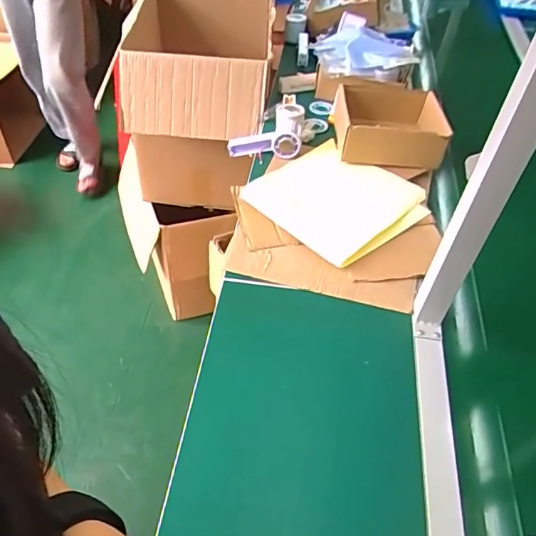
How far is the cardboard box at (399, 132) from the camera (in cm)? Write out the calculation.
Opposite edges: (333, 126), (450, 126)
Real size: about 23.7 cm
Apparent size = 450 - 333 = 117 px
Focal length: about 490 px
Depth = focal length * real size / apparent size = 490 * 23.7 / 117 = 99.3 cm
